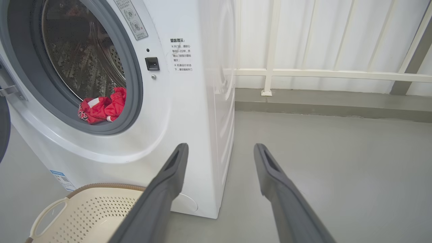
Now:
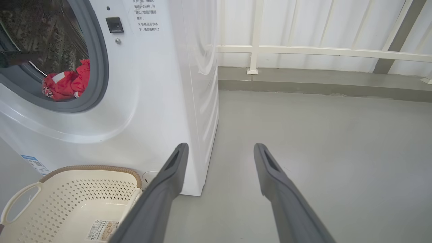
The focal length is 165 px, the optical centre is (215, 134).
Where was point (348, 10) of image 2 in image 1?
[362, 35]
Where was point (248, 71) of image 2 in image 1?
[262, 93]
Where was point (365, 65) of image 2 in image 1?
[381, 87]
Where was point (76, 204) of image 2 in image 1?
[97, 220]
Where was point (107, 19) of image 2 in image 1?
[146, 58]
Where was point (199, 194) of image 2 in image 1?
[215, 216]
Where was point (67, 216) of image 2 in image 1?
[88, 232]
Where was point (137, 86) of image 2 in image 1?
[167, 115]
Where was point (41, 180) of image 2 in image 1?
[68, 196]
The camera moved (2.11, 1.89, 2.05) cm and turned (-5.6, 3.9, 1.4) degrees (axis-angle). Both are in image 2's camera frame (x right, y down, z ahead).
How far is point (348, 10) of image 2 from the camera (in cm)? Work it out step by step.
Match in image 1: (362, 35)
Lens distortion: too large to triangulate
Depth ≈ 92.7 cm
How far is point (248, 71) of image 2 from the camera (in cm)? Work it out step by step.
Match in image 1: (262, 93)
Lens distortion: small
Corrected for the turn = (262, 93) rotated by (5.6, -3.9, -1.4) degrees = (250, 75)
Disparity in y = 75 - 71 = 4 px, too small to triangulate
Depth ≈ 113.9 cm
